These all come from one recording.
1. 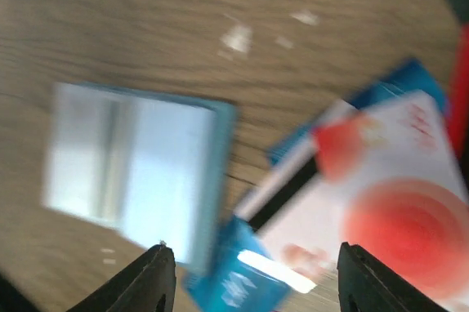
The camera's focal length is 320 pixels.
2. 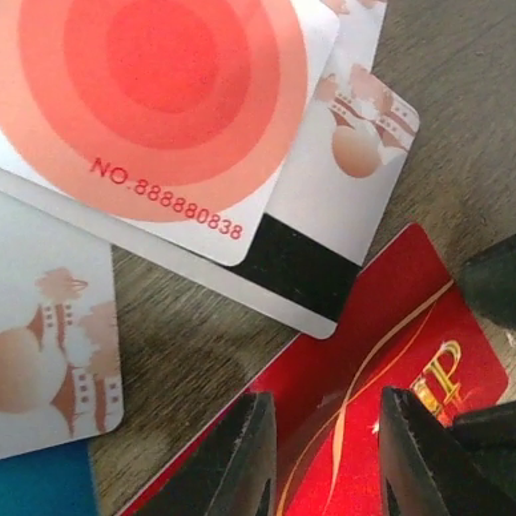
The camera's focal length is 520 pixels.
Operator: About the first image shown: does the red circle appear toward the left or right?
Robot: right
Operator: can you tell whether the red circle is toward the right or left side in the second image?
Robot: left
